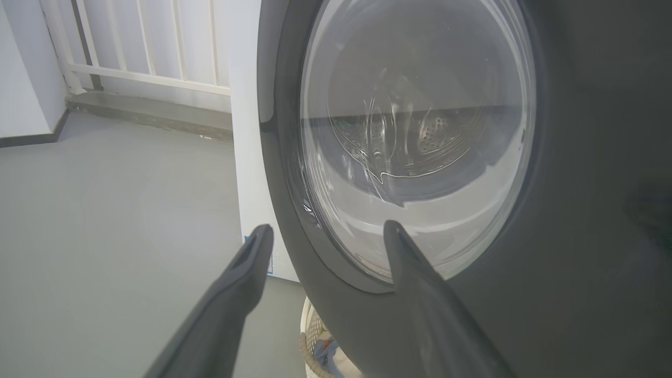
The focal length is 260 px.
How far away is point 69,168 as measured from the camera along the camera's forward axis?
0.96 metres

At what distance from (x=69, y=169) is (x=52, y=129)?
1.116 ft

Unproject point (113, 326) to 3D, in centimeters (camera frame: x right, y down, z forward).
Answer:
(-46.3, 25.8, 51.4)

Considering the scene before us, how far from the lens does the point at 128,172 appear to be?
99.5cm

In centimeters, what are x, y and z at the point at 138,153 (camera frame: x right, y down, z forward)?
(-88.9, -22.1, 113.6)

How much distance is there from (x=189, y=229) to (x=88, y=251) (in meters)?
0.25

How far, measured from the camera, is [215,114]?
143.6 cm

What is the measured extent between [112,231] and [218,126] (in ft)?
2.53

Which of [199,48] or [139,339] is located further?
[199,48]

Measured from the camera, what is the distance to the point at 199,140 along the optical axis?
4.381 ft

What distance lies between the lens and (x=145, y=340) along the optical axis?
501 mm

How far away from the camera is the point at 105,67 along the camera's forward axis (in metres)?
1.29

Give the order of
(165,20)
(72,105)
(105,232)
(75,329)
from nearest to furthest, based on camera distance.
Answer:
(75,329) < (105,232) < (165,20) < (72,105)

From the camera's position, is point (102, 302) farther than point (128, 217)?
No

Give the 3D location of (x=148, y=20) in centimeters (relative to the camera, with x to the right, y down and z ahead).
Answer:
(-87.1, -84.3, 114.1)

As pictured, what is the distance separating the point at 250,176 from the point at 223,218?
1.350 feet

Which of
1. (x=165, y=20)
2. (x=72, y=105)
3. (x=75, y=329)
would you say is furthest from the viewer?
(x=72, y=105)

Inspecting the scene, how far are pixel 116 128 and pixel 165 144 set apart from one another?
14.04 inches

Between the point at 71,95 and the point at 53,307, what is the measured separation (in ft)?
4.92

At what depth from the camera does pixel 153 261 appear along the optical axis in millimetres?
664

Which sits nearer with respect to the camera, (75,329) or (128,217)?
(75,329)

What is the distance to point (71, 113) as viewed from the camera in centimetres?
142.6

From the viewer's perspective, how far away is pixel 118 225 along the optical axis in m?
0.76
